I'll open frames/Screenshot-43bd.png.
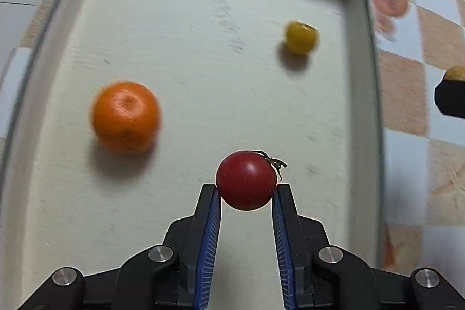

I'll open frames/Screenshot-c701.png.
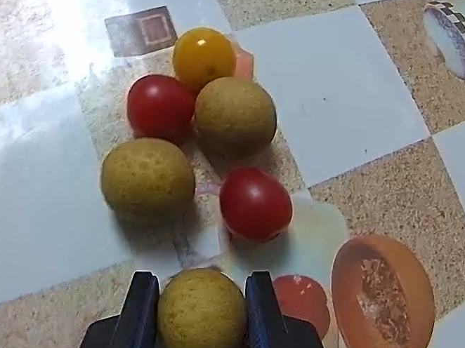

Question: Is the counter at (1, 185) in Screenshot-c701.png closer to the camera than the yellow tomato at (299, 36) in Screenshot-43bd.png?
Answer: Yes.

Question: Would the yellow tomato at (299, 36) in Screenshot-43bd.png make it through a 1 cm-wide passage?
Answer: No.

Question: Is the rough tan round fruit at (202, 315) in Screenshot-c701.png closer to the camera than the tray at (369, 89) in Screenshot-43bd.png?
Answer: Yes.

